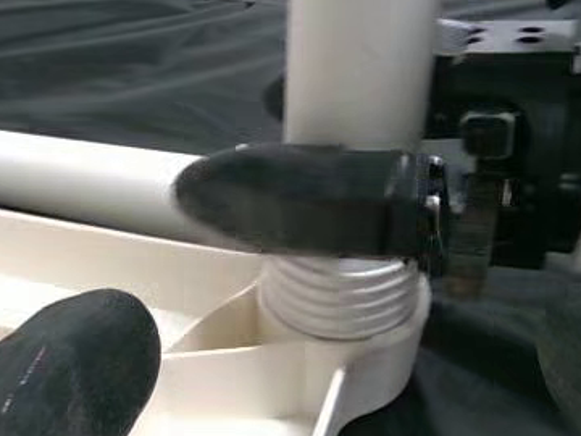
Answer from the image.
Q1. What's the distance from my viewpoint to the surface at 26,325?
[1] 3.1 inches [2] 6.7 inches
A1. [1] 3.1 inches

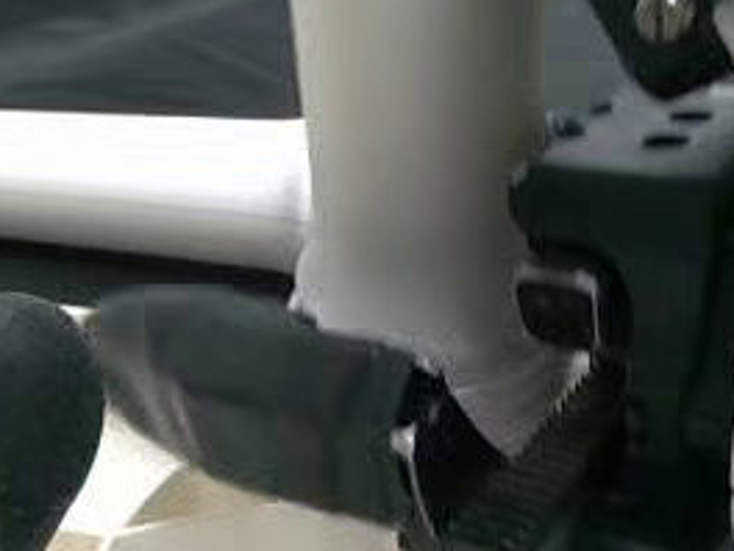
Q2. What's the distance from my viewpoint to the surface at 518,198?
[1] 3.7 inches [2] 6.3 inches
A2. [2] 6.3 inches

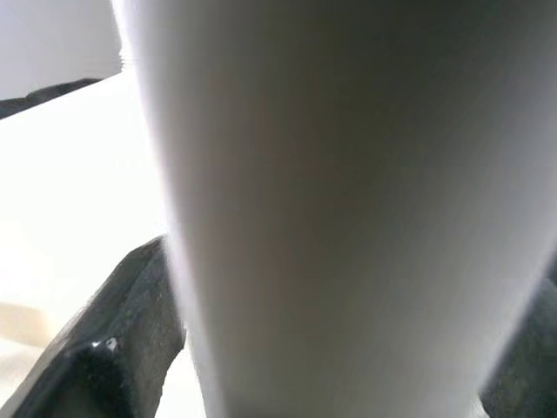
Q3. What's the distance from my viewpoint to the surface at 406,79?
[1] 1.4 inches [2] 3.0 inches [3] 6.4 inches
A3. [1] 1.4 inches

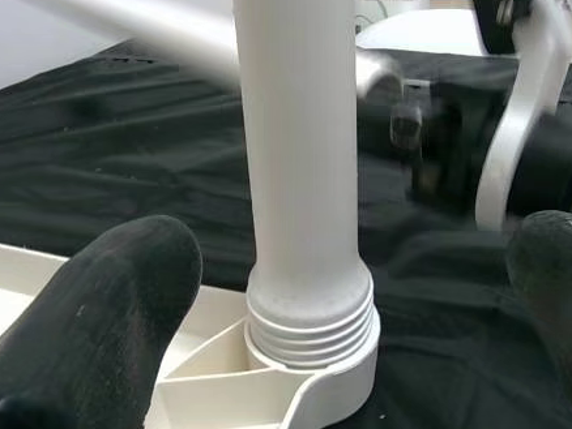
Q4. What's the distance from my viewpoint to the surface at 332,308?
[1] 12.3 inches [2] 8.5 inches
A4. [2] 8.5 inches

